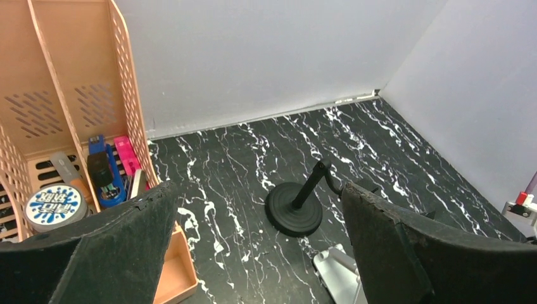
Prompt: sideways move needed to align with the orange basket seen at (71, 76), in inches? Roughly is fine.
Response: 11 in to the left.

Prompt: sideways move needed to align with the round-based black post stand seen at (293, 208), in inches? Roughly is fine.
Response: 2 in to the right.

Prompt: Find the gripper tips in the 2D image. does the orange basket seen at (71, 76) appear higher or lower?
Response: Higher.

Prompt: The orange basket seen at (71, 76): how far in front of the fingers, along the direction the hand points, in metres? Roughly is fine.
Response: 0.25 m.

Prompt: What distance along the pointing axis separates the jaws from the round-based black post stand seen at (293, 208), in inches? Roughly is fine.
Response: 7 in.

